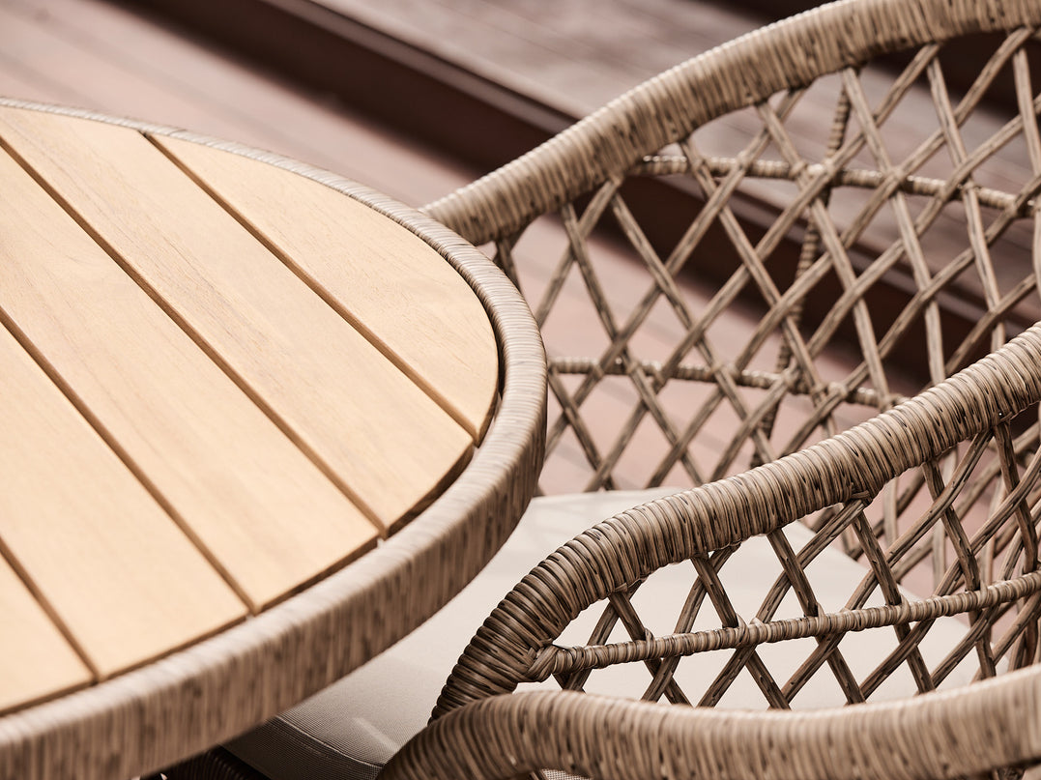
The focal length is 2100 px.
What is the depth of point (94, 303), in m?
1.23
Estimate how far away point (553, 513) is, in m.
1.47
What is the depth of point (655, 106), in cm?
156.9
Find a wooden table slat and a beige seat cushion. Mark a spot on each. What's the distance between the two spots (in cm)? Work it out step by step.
Wooden table slat: pixel (364, 274), depth ≈ 128.2 cm
Beige seat cushion: pixel (423, 657), depth ≈ 128.5 cm
Gap across the image ≈ 23.7 cm
Depth gap = 128.5 - 128.2 = 0.3 cm
Total distance = sqrt(gap across the image^2 + depth gap^2) = sqrt(23.7^2 + 0.3^2) = 23.7 cm
